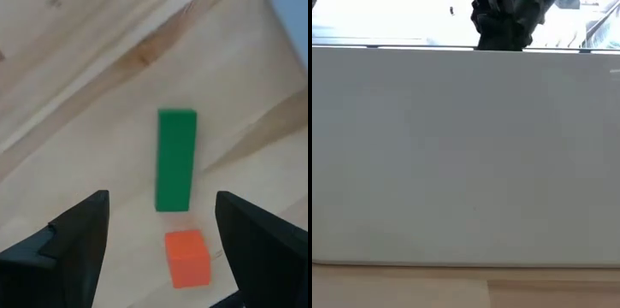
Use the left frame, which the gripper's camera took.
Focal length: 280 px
Width across the orange-red block at <187, 256>, please.
=> I'd put it at 32 millimeters.
How far back from the lens is the green block at <175, 160>?
=> The camera is 199 millimeters from the green block at <175, 160>.
